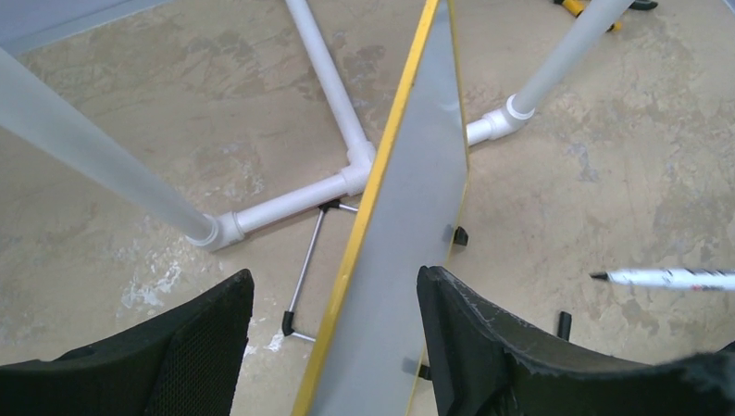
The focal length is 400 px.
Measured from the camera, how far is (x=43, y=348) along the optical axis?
40.1cm

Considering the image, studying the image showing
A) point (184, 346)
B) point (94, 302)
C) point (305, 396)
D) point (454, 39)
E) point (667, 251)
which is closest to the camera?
point (184, 346)

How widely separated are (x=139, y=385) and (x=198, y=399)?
0.097 ft

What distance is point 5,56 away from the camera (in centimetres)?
14.6

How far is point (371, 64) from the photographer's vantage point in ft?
1.682

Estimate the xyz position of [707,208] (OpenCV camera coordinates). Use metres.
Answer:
(0.431, 0.001, 0.501)

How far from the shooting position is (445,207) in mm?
364

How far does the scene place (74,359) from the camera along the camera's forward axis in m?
0.065

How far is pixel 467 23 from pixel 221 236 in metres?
0.423

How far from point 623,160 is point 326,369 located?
50.3cm

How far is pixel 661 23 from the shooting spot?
0.568 m

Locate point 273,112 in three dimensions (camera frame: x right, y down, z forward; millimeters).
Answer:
(-115, -117, 485)

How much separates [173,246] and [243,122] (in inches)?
6.51

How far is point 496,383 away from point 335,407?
136mm

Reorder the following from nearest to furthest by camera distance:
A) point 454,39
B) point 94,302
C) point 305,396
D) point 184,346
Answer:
point 184,346
point 305,396
point 454,39
point 94,302

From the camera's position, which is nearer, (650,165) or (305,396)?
(305,396)

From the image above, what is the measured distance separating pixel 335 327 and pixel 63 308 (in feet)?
1.303

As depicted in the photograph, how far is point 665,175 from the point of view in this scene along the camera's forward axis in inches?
20.01

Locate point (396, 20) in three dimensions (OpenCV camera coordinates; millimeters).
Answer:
(39, -251, 532)

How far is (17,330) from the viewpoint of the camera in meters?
0.403

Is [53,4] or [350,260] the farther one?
[53,4]

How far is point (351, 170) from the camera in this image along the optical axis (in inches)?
17.65

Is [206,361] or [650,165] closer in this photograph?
[206,361]
